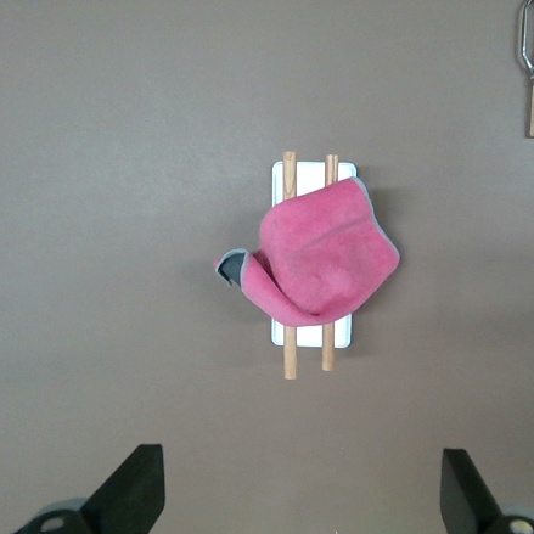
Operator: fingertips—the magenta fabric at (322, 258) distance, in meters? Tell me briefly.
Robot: Straight-line range from the fingertips to the magenta fabric: 0.362m.
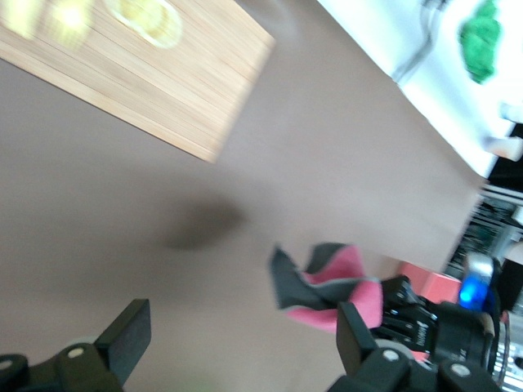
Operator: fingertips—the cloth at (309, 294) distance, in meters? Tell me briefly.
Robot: Straight-line range from the fingertips to the cloth at (309, 294): 0.177m.
